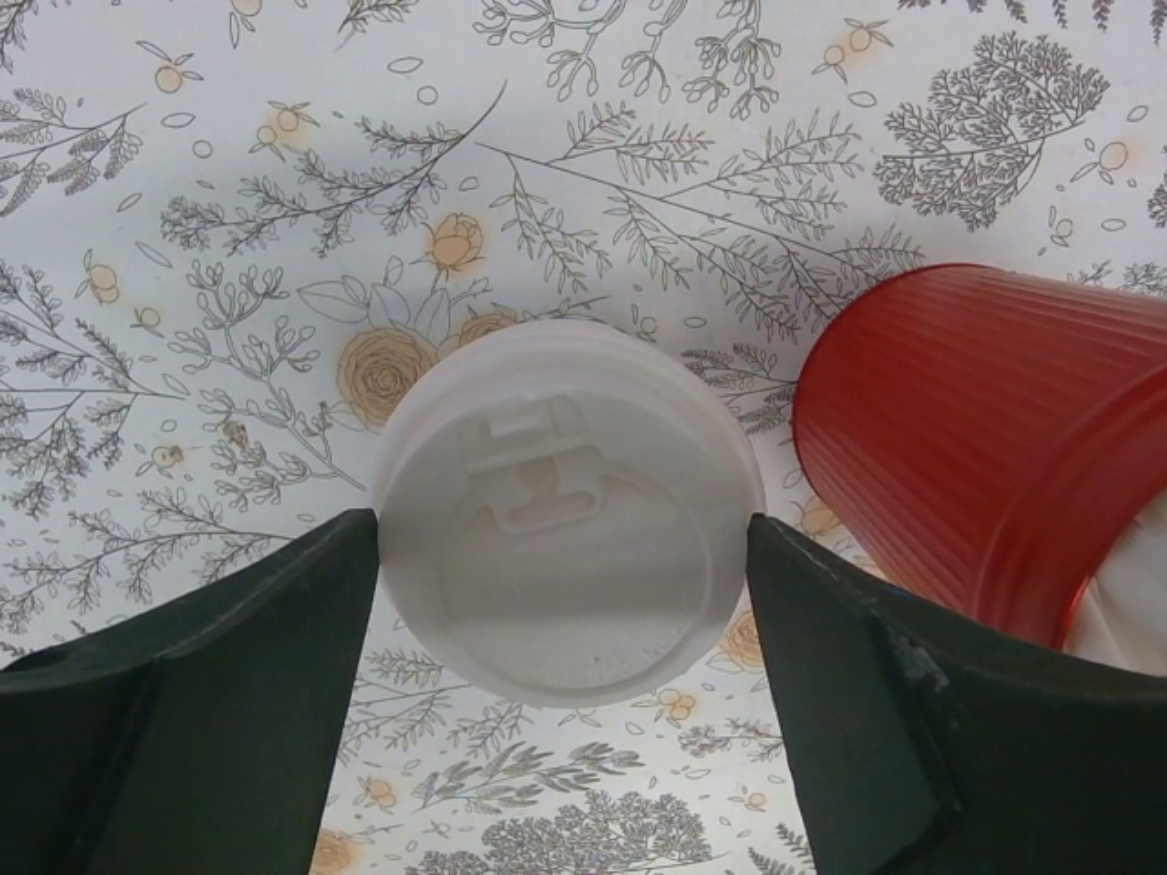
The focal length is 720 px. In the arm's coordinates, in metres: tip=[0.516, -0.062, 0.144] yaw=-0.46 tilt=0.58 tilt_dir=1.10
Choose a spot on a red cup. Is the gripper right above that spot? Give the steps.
Red cup: at (981, 405)
Going straight down, the gripper lands at: (562, 530)
Gap right in the picture ≈ 0.094 m
Gap up in the picture ≈ 0.023 m
Picture right, in the arm's axes = (cos(yaw), sin(yaw)) = (cos(-0.46), sin(-0.46)) = (0.896, -0.444)
Picture up, in the arm's axes = (-sin(yaw), cos(yaw)) = (0.444, 0.896)
Move = gap right × picture right + gap up × picture up = 0.094 × (0.896, -0.444) + 0.023 × (0.444, 0.896) = (0.094, -0.021) m
Goal = tip + move = (0.516, -0.062) + (0.094, -0.021) = (0.610, -0.083) m
Distance to move = √(0.094² + (-0.021)²) = 0.096 m
Lined up (within 0.02 m)? 0.096 ≥ 0.02, so no
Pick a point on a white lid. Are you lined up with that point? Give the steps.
White lid: at (569, 487)
Going straight down, the gripper lands at: (562, 530)
Gap right in the picture ≈ 0.001 m
Gap up in the picture ≈ 0.011 m
Picture right, in the arm's axes = (cos(yaw), sin(yaw)) = (cos(-0.46), sin(-0.46)) = (0.896, -0.444)
Picture up, in the arm's axes = (-sin(yaw), cos(yaw)) = (0.444, 0.896)
Move = gap right × picture right + gap up × picture up = 0.001 × (0.896, -0.444) + 0.011 × (0.444, 0.896) = (0.006, 0.009) m
Goal = tip + move = (0.516, -0.062) + (0.006, 0.009) = (0.522, -0.053) m
Distance to move = √(0.006² + 0.009²) = 0.011 m
Lined up (within 0.02 m)? 0.011 < 0.02, so yes
